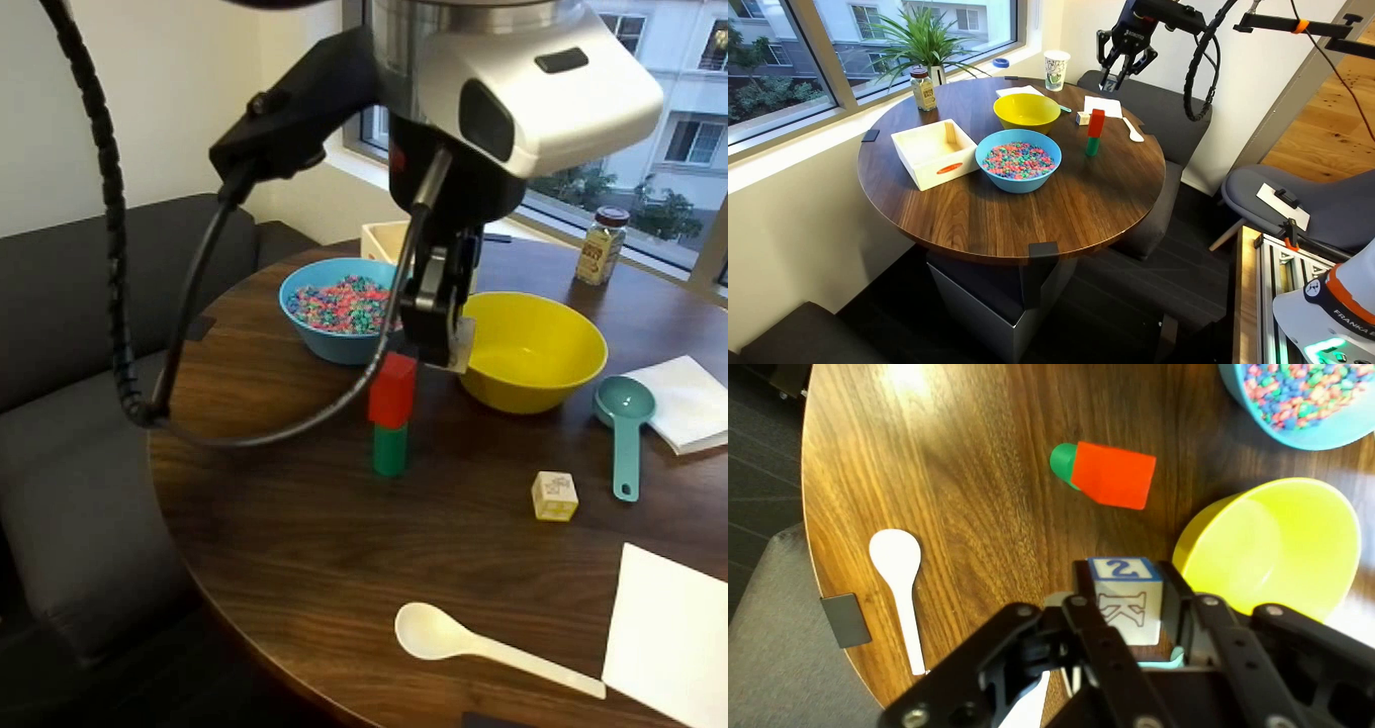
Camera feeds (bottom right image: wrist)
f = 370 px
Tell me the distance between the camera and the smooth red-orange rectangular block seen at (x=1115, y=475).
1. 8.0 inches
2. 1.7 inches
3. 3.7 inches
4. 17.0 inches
1.

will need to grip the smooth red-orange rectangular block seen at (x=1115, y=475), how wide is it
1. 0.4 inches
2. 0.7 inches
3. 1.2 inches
3.

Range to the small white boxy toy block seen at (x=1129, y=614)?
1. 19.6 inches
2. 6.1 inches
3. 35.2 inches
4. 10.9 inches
2.

